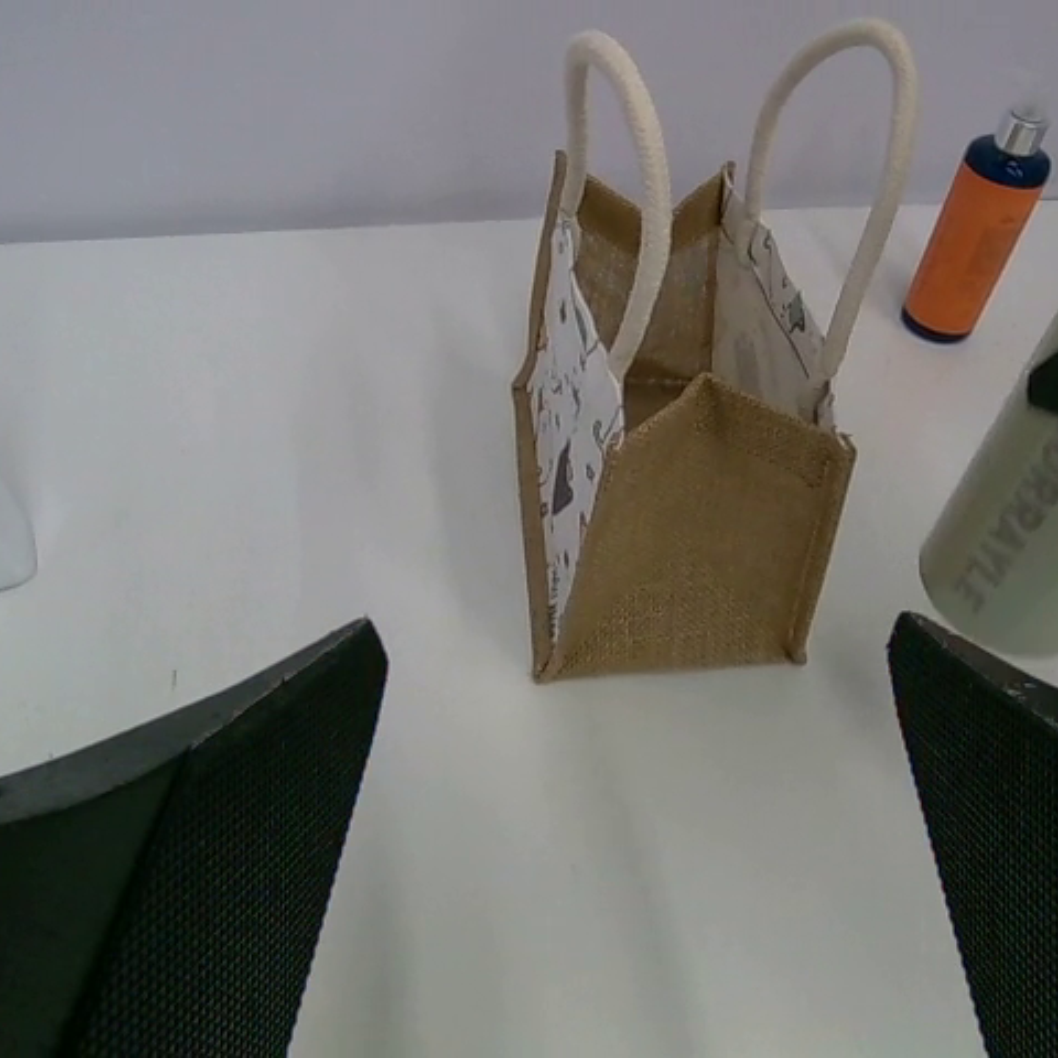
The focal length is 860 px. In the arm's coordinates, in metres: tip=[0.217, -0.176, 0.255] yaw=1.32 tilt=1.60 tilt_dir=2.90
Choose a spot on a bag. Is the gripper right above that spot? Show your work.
Bag: pixel (693, 541)
Going straight down, the gripper lands at: (567, 996)
Error right in the image ≈ 0.045 m
Error up in the image ≈ 0.182 m
Image right, in the arm's axes = (cos(yaw), sin(yaw)) = (cos(1.32), sin(1.32)) = (0.248, 0.969)
Image up, in the arm's axes = (-sin(yaw), cos(yaw)) = (-0.969, 0.248)
Move = error right * image right + error up * image up = 0.045 * (0.248, 0.969) + 0.182 * (-0.969, 0.248) = (-0.165, 0.089) m
Target = tip + move = (0.217, -0.176) + (-0.165, 0.089) = (0.052, -0.087) m
Distance to move = sqrt((-0.165)^2 + 0.089^2) = 0.187 m
Lined up (within 0.02 m)? 0.187 >= 0.02, so no
